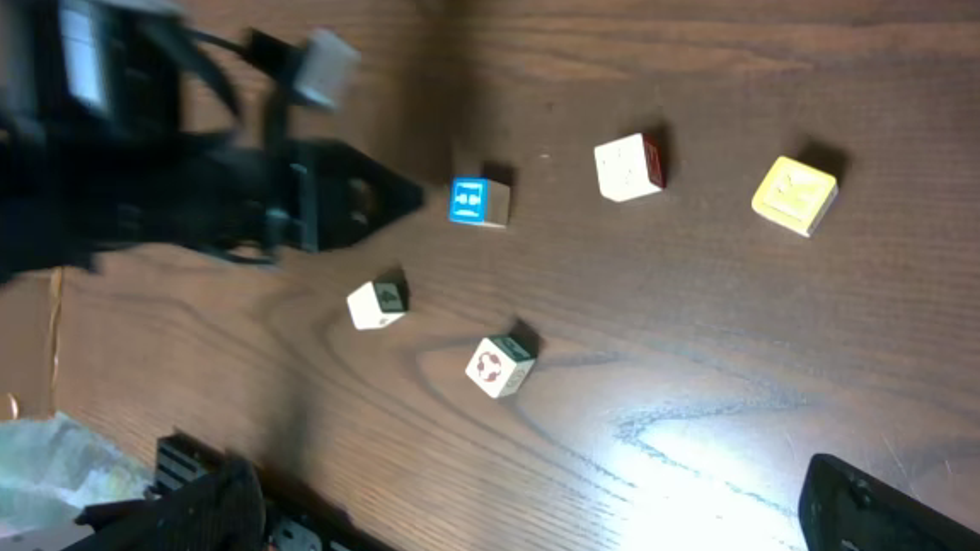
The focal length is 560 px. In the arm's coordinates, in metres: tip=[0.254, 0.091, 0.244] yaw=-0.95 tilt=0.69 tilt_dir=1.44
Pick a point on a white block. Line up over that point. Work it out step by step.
White block: at (500, 364)
Going straight down, the gripper lands at: (755, 372)
Offset right in the picture: about -0.155 m
Offset up in the picture: about -0.001 m
Picture right, in the arm's axes = (cos(yaw), sin(yaw)) = (cos(-0.95), sin(-0.95)) = (0.582, -0.813)
Picture up, in the arm's axes = (-sin(yaw), cos(yaw)) = (0.813, 0.582)
Move = offset right * picture right + offset up * picture up = -0.155 * (0.582, -0.813) + (-0.001) * (0.813, 0.582) = (-0.091, 0.125) m
Target = tip + move = (0.254, 0.091) + (-0.091, 0.125) = (0.163, 0.216) m
Distance to move = sqrt((-0.091)^2 + 0.125^2) = 0.155 m
Already lined up (within 0.02 m)? 0.155 >= 0.02, so no
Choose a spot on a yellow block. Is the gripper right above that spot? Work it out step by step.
Yellow block: at (795, 193)
Going straight down, the gripper lands at: (755, 372)
Offset right in the picture: about 0.023 m
Offset up in the picture: about 0.094 m
Picture right, in the arm's axes = (cos(yaw), sin(yaw)) = (cos(-0.95), sin(-0.95)) = (0.582, -0.813)
Picture up, in the arm's axes = (-sin(yaw), cos(yaw)) = (0.813, 0.582)
Move = offset right * picture right + offset up * picture up = 0.023 * (0.582, -0.813) + 0.094 * (0.813, 0.582) = (0.090, 0.036) m
Target = tip + move = (0.254, 0.091) + (0.090, 0.036) = (0.344, 0.127) m
Distance to move = sqrt(0.090^2 + 0.036^2) = 0.097 m
Lined up (within 0.02 m)? 0.097 >= 0.02, so no
